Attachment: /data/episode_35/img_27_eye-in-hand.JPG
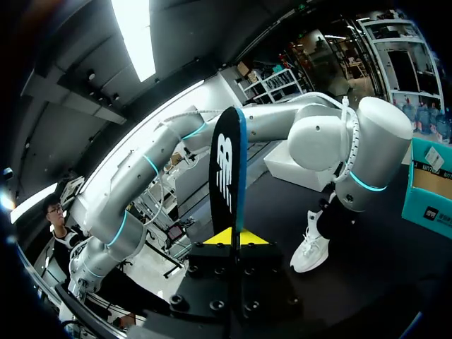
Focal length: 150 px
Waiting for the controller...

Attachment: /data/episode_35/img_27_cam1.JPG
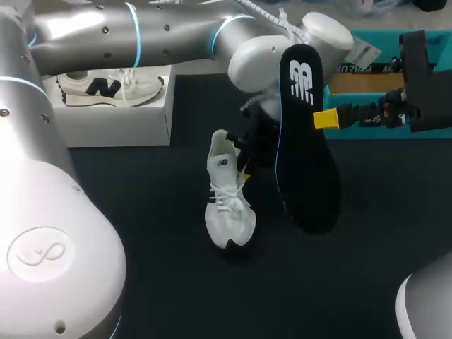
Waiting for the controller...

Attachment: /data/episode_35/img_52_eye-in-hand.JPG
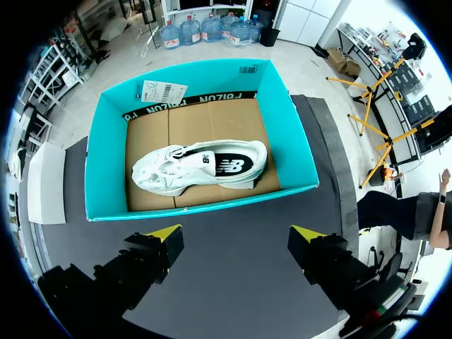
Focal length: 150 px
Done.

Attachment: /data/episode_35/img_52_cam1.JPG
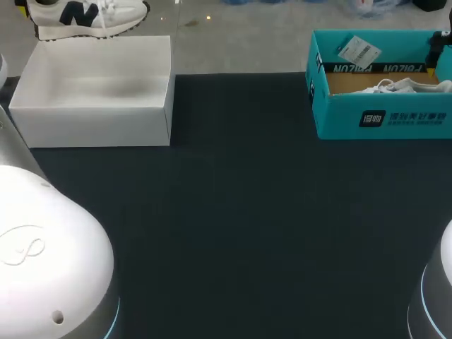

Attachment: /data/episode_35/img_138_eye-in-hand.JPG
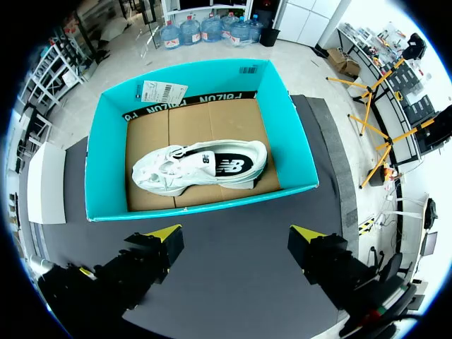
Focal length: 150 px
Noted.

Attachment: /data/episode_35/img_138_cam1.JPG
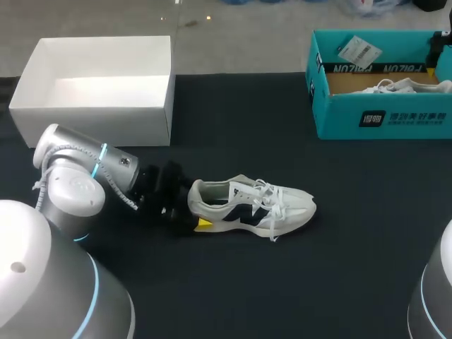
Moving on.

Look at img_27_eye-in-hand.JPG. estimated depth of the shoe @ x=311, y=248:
0.35m
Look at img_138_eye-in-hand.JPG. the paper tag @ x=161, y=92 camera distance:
0.28m
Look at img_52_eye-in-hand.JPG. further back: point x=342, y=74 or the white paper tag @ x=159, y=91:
point x=342, y=74
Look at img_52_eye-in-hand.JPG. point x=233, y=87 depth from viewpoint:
0.33m
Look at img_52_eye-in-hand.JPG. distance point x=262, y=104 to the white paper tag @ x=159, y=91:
0.26m
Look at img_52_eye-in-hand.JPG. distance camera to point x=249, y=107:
0.38m
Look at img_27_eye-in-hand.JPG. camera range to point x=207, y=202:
1.26m
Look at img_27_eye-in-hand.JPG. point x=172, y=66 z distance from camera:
3.26m
